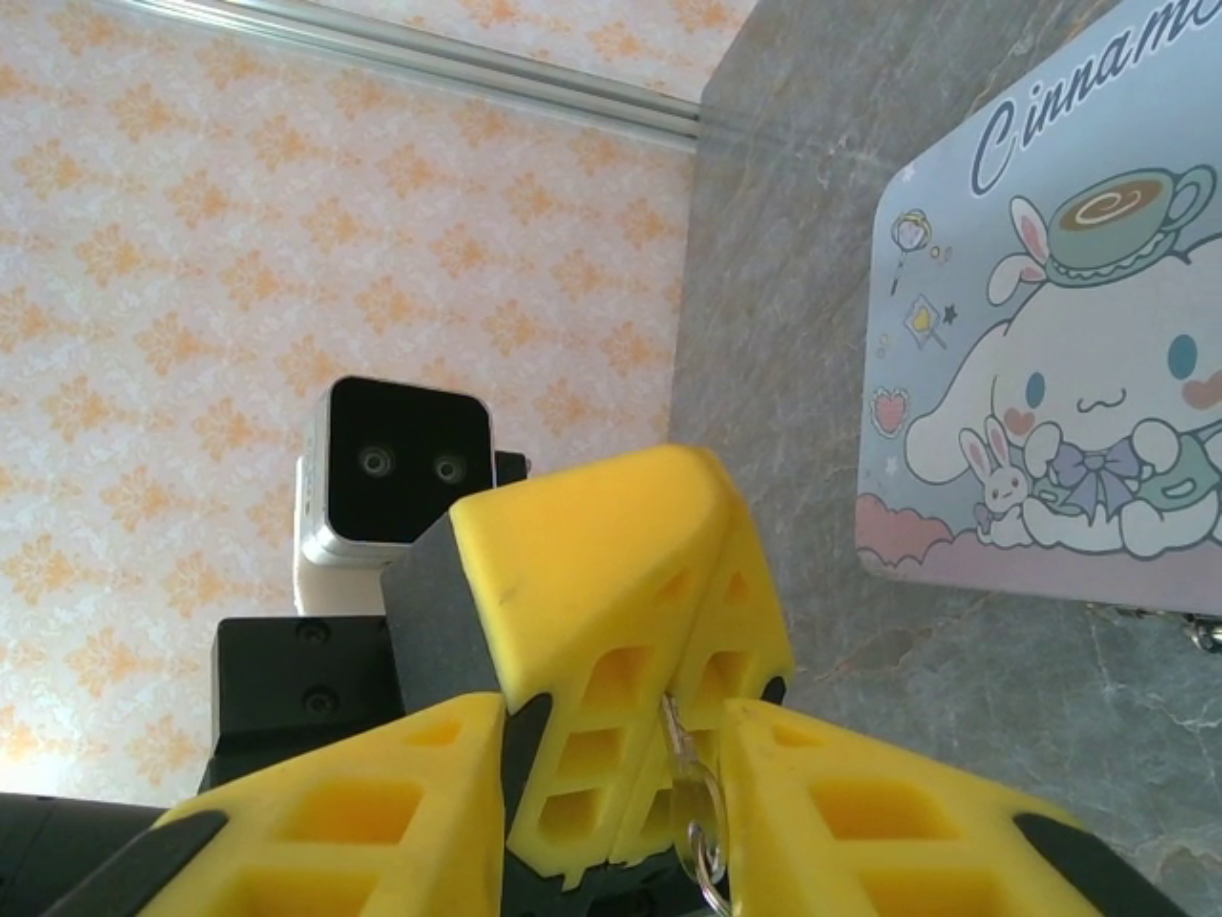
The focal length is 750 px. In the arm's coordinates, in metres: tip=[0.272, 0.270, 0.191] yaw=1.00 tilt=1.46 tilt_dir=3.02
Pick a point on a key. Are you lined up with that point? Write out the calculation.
Key: at (676, 746)
Spot straight below the gripper: (621, 733)
Offset right in the picture ≈ -0.014 m (measured parallel to the ground, though from here the point appears right of the landing spot)
Offset up in the picture ≈ 0.003 m
Picture right, in the arm's axes = (cos(yaw), sin(yaw)) = (cos(1.00), sin(1.00)) = (0.540, 0.841)
Picture up, in the arm's axes = (-sin(yaw), cos(yaw)) = (-0.841, 0.540)
Move = offset right · picture right + offset up · picture up = -0.014 · (0.540, 0.841) + 0.003 · (-0.841, 0.540) = (-0.010, -0.010) m
Target = tip + move = (0.272, 0.270) + (-0.010, -0.010) = (0.262, 0.260) m
Length of the move = √((-0.010)² + (-0.010)²) = 0.014 m
Lined up (within 0.02 m)? 0.014 < 0.02, so yes
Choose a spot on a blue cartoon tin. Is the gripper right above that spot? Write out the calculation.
Blue cartoon tin: at (1068, 383)
Spot straight below the gripper: (621, 733)
Offset right in the picture ≈ 0.003 m
Offset up in the picture ≈ 0.081 m
Picture right, in the arm's axes = (cos(yaw), sin(yaw)) = (cos(1.00), sin(1.00)) = (0.540, 0.841)
Picture up, in the arm's axes = (-sin(yaw), cos(yaw)) = (-0.841, 0.540)
Move = offset right · picture right + offset up · picture up = 0.003 · (0.540, 0.841) + 0.081 · (-0.841, 0.540) = (-0.067, 0.046) m
Target = tip + move = (0.272, 0.270) + (-0.067, 0.046) = (0.205, 0.316) m
Length of the move = √((-0.067)² + 0.046²) = 0.081 m
Lined up (within 0.02 m)? 0.081 ≥ 0.02, so no
